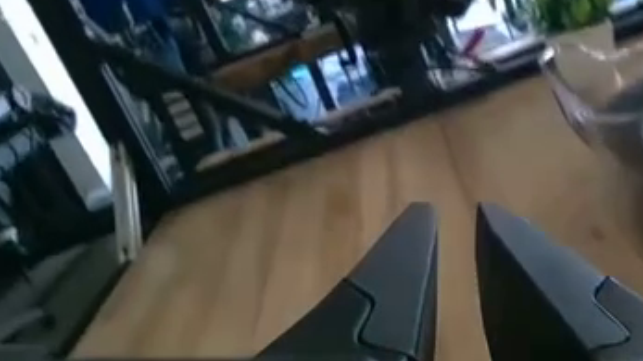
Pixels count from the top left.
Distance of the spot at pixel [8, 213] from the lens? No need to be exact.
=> The spot at pixel [8, 213] sits 84 centimeters from the camera.
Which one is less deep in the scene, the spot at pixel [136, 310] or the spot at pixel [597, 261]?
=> Checking the spot at pixel [136, 310] against the spot at pixel [597, 261], the one with less depth is the spot at pixel [597, 261].
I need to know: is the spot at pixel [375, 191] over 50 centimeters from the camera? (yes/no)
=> yes
